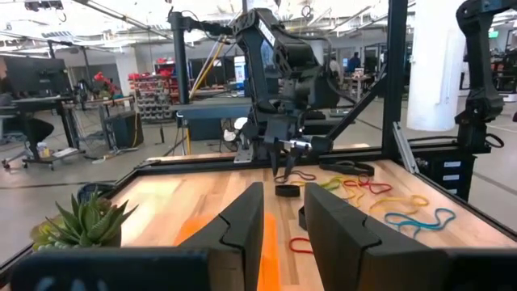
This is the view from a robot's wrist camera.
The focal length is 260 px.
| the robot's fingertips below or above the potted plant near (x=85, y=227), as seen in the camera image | above |
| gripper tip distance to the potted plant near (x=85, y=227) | 12.8 inches |
